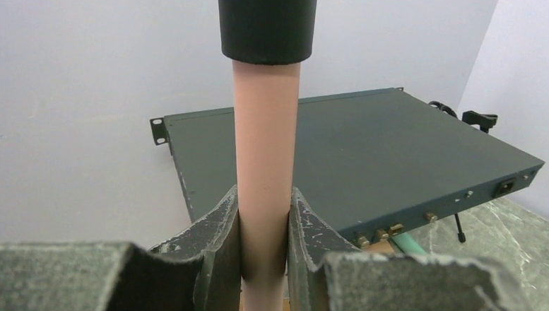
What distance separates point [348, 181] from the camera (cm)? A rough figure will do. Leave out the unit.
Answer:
34
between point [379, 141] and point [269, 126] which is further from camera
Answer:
point [379, 141]
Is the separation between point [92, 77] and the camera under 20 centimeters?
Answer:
no
